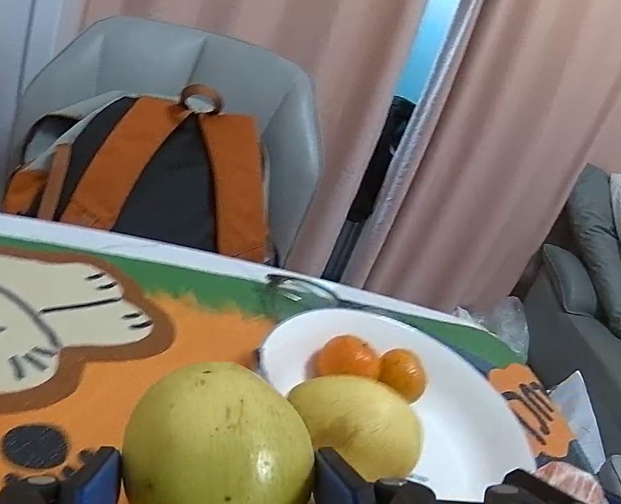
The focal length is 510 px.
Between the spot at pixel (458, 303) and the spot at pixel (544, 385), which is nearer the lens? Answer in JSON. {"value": "spot at pixel (544, 385)"}
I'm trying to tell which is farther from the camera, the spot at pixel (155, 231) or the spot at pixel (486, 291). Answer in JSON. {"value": "spot at pixel (486, 291)"}
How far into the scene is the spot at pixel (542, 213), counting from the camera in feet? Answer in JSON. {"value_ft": 6.3}
